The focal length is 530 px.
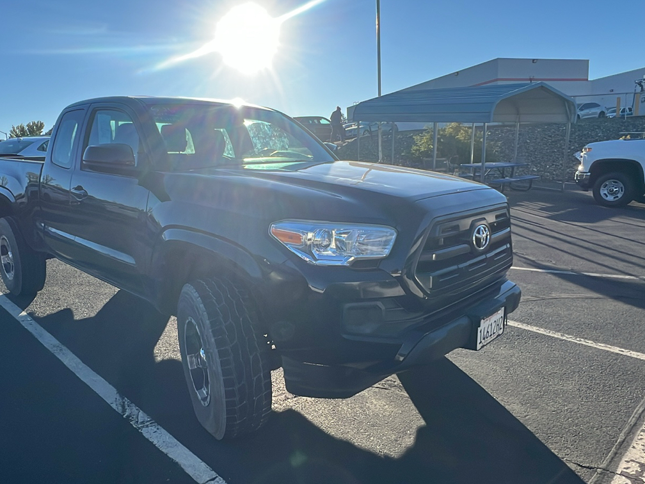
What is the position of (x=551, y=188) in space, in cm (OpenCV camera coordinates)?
(652, -153, 1593)

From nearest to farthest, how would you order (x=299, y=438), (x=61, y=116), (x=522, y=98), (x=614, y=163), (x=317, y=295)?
(x=317, y=295) → (x=299, y=438) → (x=61, y=116) → (x=614, y=163) → (x=522, y=98)

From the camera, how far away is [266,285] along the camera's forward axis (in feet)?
8.25

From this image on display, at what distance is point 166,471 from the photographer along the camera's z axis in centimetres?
261

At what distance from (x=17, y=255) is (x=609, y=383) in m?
5.15

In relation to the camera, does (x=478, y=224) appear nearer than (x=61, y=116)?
Yes

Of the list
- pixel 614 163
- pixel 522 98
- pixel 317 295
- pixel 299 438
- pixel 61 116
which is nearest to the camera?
pixel 317 295

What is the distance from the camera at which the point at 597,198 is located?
12.1 m

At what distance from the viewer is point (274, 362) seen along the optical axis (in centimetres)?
273

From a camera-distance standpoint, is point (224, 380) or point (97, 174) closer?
point (224, 380)

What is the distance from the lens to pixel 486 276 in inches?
124

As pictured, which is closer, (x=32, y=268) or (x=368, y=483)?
(x=368, y=483)

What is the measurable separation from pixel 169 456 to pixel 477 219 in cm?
211

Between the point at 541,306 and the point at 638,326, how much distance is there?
0.78 m

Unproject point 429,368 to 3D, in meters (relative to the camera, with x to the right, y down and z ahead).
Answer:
(0.76, 0.91, 3.90)

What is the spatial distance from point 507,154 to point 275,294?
20.4 m

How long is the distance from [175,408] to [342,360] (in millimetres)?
1364

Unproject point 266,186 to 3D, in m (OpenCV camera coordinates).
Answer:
(-0.30, -0.29, 2.79)

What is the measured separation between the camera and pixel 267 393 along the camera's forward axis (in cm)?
268

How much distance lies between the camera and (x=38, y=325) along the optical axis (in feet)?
14.8

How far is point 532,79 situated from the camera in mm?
41822

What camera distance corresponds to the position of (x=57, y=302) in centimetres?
523

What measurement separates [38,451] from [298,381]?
4.94 feet
